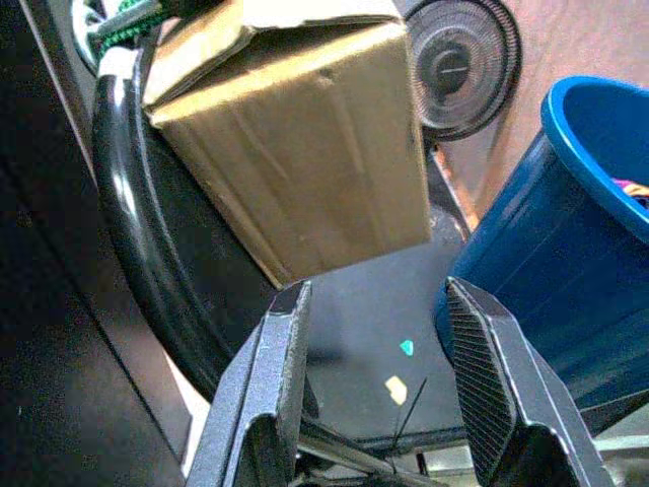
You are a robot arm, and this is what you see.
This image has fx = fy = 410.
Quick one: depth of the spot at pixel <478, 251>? around 0.469 m
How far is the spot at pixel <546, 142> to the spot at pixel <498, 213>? around 0.097 m
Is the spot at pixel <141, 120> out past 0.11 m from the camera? yes
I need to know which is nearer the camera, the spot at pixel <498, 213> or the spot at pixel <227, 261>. the spot at pixel <227, 261>
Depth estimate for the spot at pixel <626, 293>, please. around 0.311 m
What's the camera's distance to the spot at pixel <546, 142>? around 0.356 m
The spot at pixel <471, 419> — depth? around 0.088 m
